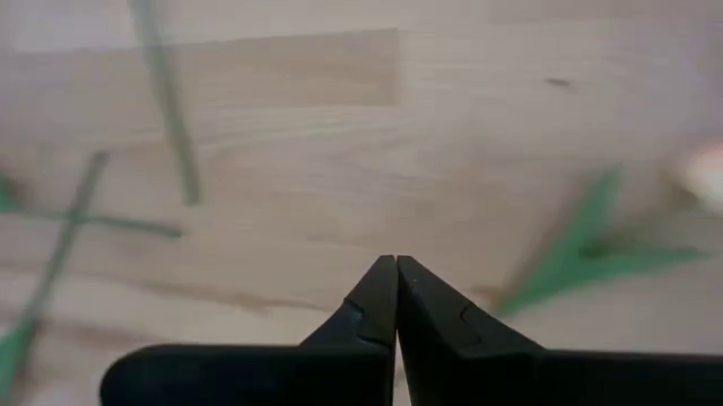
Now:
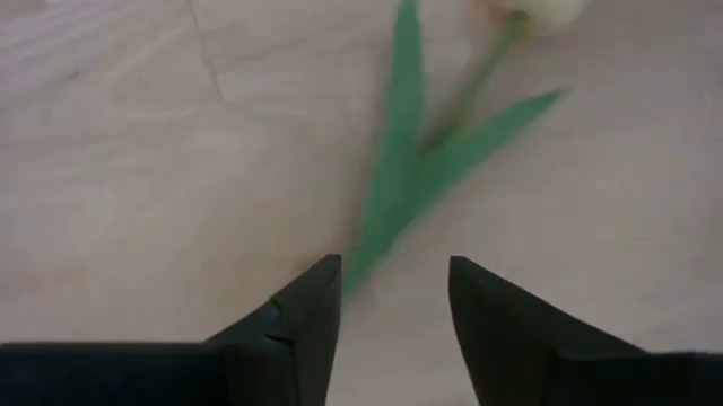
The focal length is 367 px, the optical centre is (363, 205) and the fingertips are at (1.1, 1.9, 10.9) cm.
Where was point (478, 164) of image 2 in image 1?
[623, 274]
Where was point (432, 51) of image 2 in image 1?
[624, 197]
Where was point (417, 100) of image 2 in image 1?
[596, 222]
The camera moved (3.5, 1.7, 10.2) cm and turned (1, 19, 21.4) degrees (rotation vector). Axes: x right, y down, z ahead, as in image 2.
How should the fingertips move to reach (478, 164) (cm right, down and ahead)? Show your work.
Same point in image 1: (623, 274)
Lens distortion: small
With the camera's turn undone = (623, 274) rotated by (-1, -19, -21.4) degrees = (479, 205)
Disparity in y = 205 - 164 = 41 px
Pixels from centre = 205 - 205 = 0 px
Depth = (focal length * move down - pixels from centre * move ahead) / disparity = (367 * 1.7 - 0 * 10.2) / 41 = (623.9 - 0) / 41 = 623.9 / 41 = 15.2 cm
Right of the camera = (x - centre x) * depth / focal length = (478 - 363) * 15.2 / 367 = 4.8 cm
Down from the camera = (y - centre y) * depth / focal length = (164 - 205) * 15.2 / 367 = -1.7 cm
Offset = (right, down, depth) - fingertips = (4.8, -1.7, 15.2) - (1.1, 1.9, 10.9) = (3.7, -3.6, 4.3) cm
Between the fingers? no
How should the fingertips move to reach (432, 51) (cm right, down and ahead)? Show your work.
Same point in image 1: (624, 197)
Lens distortion: small
With the camera's turn undone = (624, 197) rotated by (-1, -19, -21.4) degrees = (457, 144)
Disparity in y = 144 - 51 = 93 px
Pixels from centre = 144 - 205 = -61 px
Depth = (focal length * move down - pixels from centre * move ahead) / disparity = (367 * 1.7 - (-61) * 10.2) / 93 = (623.9 - (-622.2)) / 93 = 1246.1 / 93 = 13.4 cm
Right of the camera = (x - centre x) * depth / focal length = (432 - 363) * 13.4 / 367 = 2.5 cm
Down from the camera = (y - centre y) * depth / focal length = (51 - 205) * 13.4 / 367 = -5.6 cm
Offset = (right, down, depth) - fingertips = (2.5, -5.6, 13.4) - (1.1, 1.9, 10.9) = (1.4, -7.5, 2.5) cm
Between the fingers? no
